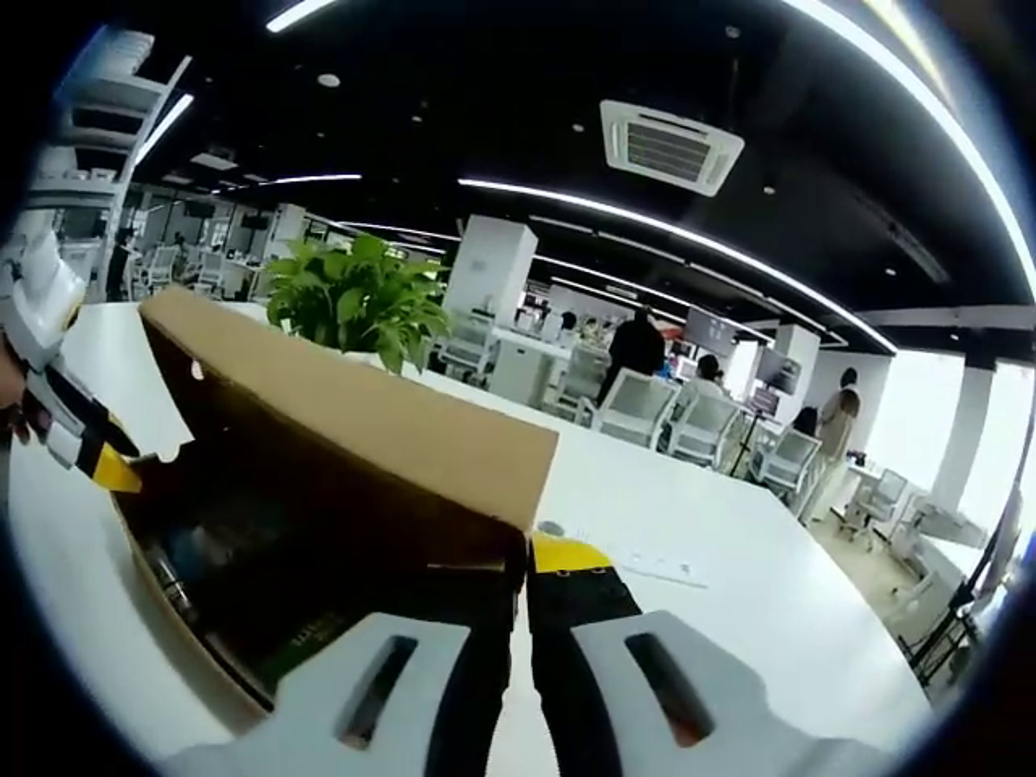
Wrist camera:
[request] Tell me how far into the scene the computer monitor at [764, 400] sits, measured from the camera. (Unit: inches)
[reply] 109.5
